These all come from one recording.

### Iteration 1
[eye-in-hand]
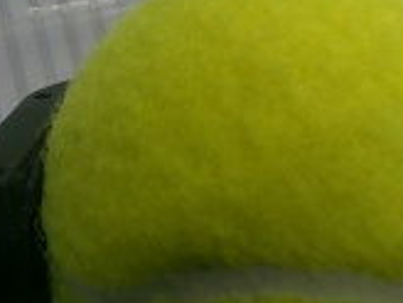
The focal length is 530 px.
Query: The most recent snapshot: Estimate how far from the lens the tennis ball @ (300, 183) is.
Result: Maybe 0.053 metres.
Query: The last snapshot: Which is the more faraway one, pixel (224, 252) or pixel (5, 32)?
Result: Pixel (5, 32) is deeper.

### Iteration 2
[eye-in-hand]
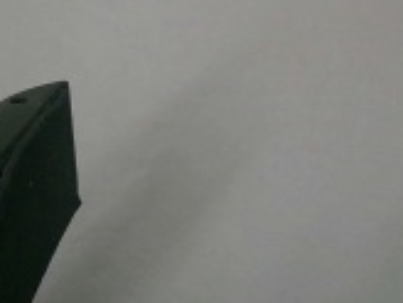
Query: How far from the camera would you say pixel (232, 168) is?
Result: Looks like 0.163 metres.
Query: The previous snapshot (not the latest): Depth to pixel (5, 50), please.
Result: The depth is 0.188 metres.
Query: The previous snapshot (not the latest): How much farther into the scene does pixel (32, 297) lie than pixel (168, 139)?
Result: Pixel (32, 297) is farther by 0.022 metres.
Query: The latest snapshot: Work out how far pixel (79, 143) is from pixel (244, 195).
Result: Straight line: 0.051 metres.
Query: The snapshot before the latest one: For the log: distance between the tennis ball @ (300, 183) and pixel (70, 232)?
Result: About 0.028 metres apart.
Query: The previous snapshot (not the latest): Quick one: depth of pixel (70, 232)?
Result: 0.064 metres.
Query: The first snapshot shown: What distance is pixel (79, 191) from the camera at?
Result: It's 0.063 metres away.
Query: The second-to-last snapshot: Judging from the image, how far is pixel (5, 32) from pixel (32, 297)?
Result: About 0.135 metres.
